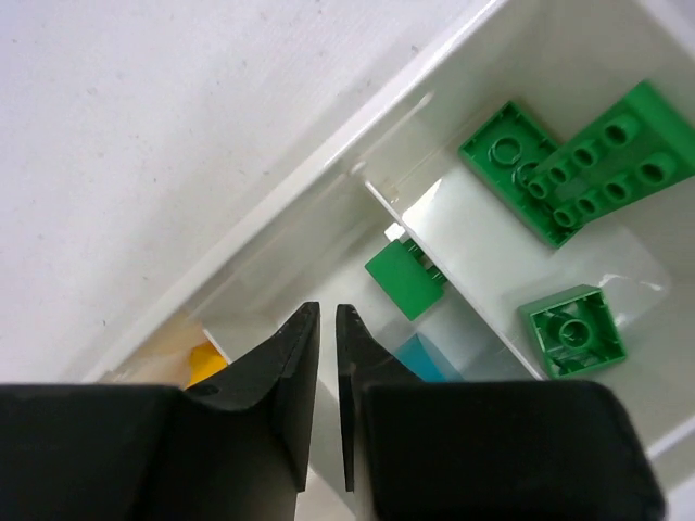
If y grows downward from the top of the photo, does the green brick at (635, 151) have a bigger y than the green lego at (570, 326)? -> No
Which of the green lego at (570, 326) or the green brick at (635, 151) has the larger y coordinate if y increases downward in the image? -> The green lego
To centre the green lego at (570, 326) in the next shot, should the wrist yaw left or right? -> Right
